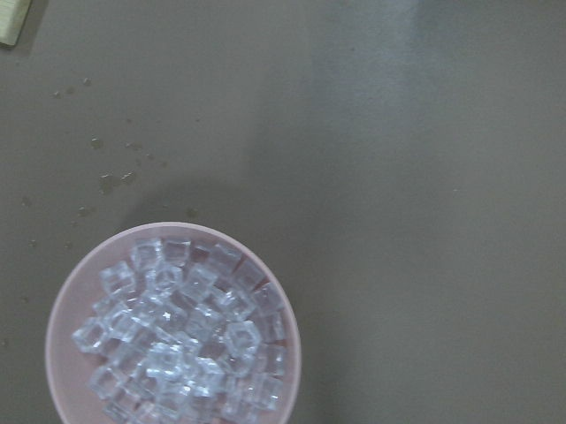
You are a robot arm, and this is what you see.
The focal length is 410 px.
Compute the depth of the surface at (332, 60) in camera coordinates. I need it in cm. Return JSON. Answer: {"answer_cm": 41}
what is distance of the surface at (343, 374) to the camera
I need it in cm. Return JSON. Answer: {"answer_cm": 38}
does the camera sit more than 50 centimeters from the surface at (528, 177)
Return JSON. Answer: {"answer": false}
Report the depth value at the surface at (451, 31). I need it in cm. Return JSON. Answer: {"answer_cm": 40}
Distance of the surface at (95, 335) from camera < 10 centimeters? Return JSON. Answer: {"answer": false}
what is distance between the surface at (229, 363) and the surface at (451, 31)
I need it in cm. Return JSON. Answer: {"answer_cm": 38}
what depth is the surface at (497, 96) at
I need it in cm. Return JSON. Answer: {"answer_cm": 39}
How far apart are the surface at (332, 60) and the surface at (528, 177) in real space, point to point (cm)? Return JSON. Answer: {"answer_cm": 22}
